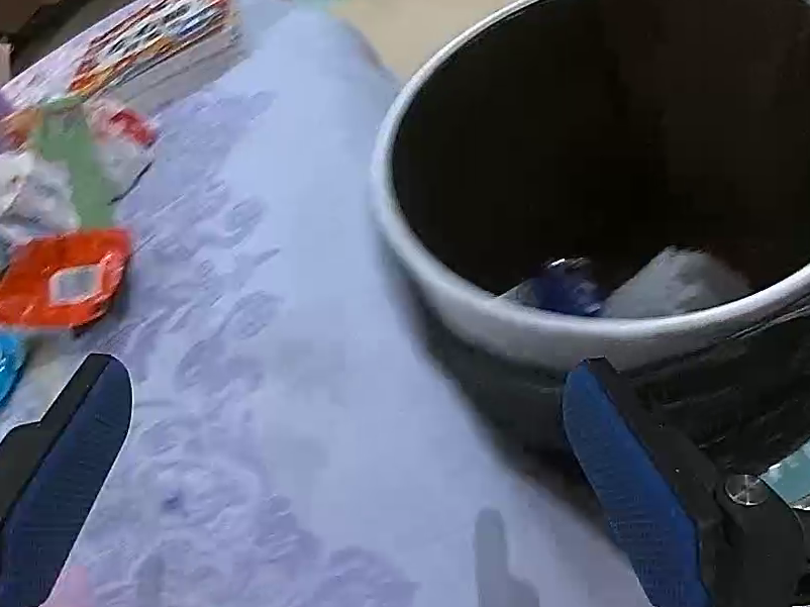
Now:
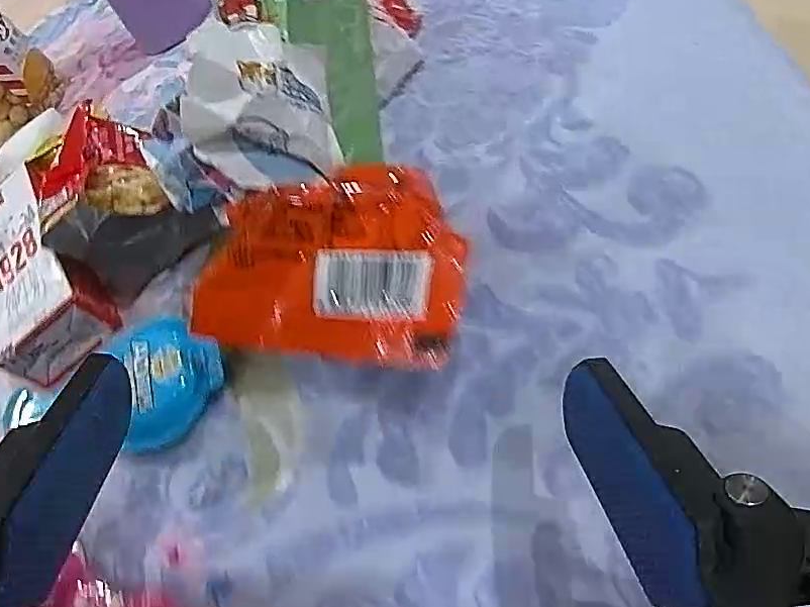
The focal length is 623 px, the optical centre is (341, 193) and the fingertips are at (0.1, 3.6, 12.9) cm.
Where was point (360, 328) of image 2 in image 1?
[68, 309]
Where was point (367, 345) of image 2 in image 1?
[73, 316]
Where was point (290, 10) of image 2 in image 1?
[42, 142]
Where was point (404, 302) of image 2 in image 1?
[88, 291]
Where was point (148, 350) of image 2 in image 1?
out of view
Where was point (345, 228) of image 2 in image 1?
[67, 258]
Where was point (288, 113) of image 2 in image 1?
[40, 200]
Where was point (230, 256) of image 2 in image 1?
[6, 281]
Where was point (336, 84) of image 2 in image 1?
[78, 183]
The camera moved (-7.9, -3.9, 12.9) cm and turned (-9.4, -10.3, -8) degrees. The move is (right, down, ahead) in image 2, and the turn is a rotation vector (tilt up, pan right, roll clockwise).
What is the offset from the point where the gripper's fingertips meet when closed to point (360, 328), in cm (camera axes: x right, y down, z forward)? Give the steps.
In image 1: (68, 309)
Lens distortion: too large to triangulate
Depth by eye ≈ 14.6 cm
Right of the camera = (x − centre x) × depth / focal length = (360 − 341) × 14.6 / 623 = 0.4 cm
Down from the camera = (y − centre y) × depth / focal length = (328 − 193) × 14.6 / 623 = 3.2 cm
From the fingertips = (right, down, depth) − fingertips = (0.4, 3.2, 14.6) − (0.1, 3.6, 12.9) = (0.3, -0.4, 1.7) cm
Between the fingers? no
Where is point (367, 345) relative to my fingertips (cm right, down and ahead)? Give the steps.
In image 1: (73, 316)
Lens distortion: too large to triangulate
Depth by eye ≈ 14.4 cm
Right of the camera = (x − centre x) × depth / focal length = (367 − 341) × 14.4 / 623 = 0.6 cm
Down from the camera = (y − centre y) × depth / focal length = (345 − 193) × 14.4 / 623 = 3.5 cm
From the fingertips = (right, down, depth) − fingertips = (0.6, 3.5, 14.4) − (0.1, 3.6, 12.9) = (0.5, -0.1, 1.5) cm
Between the fingers? maybe
